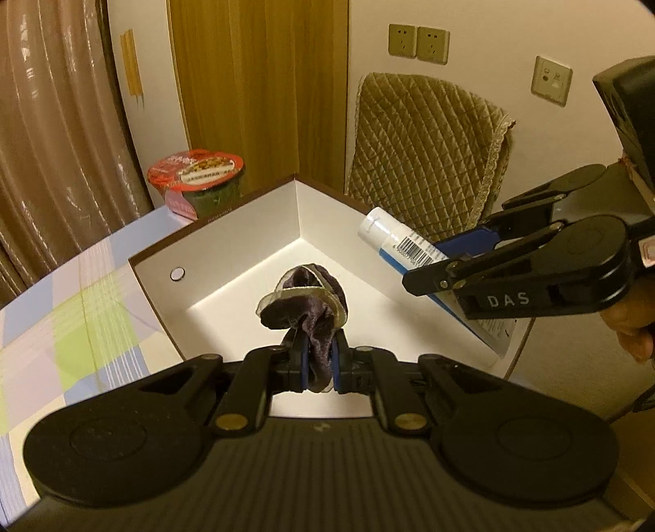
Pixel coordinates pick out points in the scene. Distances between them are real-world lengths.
What's the straight distance from point (x=362, y=409) over to point (x=296, y=187)? ~29.2 centimeters.
From where this photo was taken, how far away is point (x=432, y=227)? ~73.3 centimeters.
Is the distance from the camera to point (x=145, y=344) smaller than the distance from the camera to point (x=362, y=409)? No.
Relative to point (x=360, y=361), how far back does point (x=107, y=314) sit? ~26.4 centimeters.
